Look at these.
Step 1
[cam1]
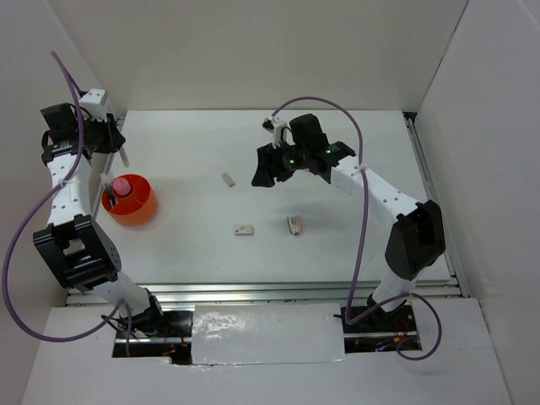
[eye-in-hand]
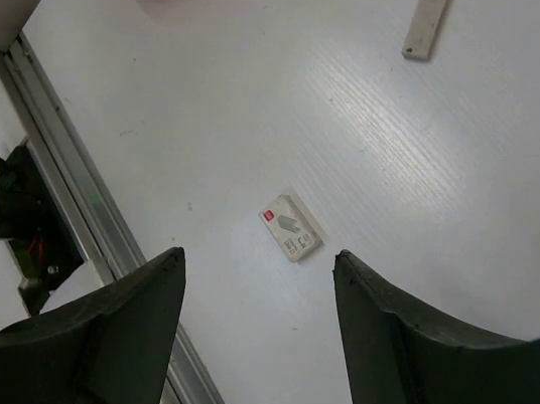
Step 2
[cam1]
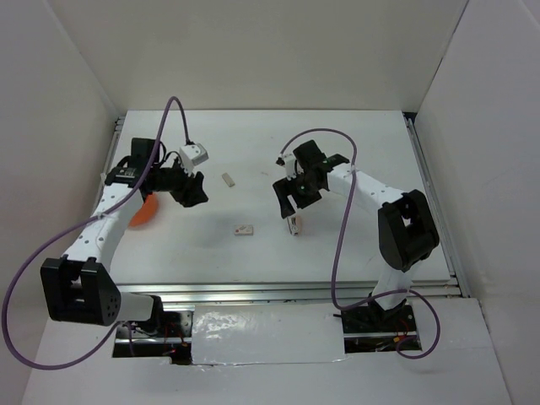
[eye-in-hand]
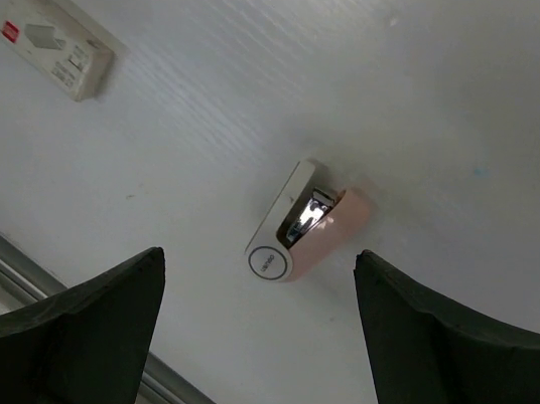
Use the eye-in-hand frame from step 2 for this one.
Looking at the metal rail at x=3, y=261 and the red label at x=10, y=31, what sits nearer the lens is the red label.
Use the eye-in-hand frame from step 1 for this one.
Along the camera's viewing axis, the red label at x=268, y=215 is 35.7 cm out.
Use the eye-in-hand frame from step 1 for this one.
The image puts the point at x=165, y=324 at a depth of 12.3 cm.
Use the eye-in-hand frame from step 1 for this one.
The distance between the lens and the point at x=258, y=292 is 37.4 cm.
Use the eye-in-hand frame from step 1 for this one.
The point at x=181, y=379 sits 41.3 cm from the camera.
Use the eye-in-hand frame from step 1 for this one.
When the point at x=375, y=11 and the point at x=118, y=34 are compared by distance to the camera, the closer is the point at x=375, y=11.
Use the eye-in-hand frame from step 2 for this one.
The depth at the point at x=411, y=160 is 18.8 cm.
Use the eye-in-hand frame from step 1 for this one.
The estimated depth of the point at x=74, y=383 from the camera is 6.8 cm.
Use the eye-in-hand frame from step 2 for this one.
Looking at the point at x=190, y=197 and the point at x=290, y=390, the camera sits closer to the point at x=190, y=197.
